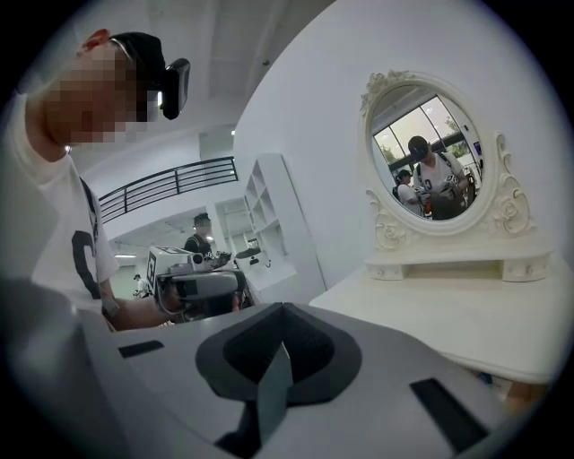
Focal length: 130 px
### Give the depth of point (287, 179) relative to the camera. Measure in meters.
1.196

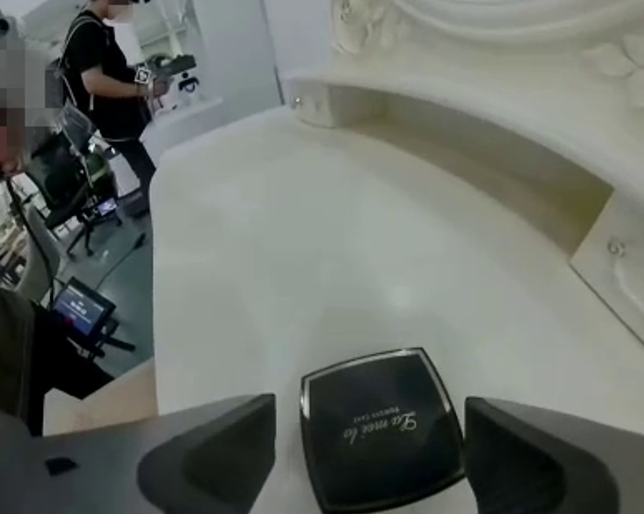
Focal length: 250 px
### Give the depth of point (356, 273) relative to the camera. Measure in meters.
0.177

